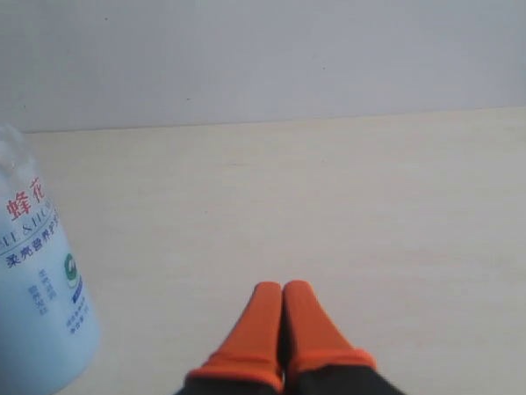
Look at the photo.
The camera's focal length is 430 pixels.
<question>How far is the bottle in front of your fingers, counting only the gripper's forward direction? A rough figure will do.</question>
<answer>0.13 m</answer>
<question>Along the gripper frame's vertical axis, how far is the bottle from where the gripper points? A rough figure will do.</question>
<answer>down by 0.10 m</answer>
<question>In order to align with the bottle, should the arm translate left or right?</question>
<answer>left</answer>
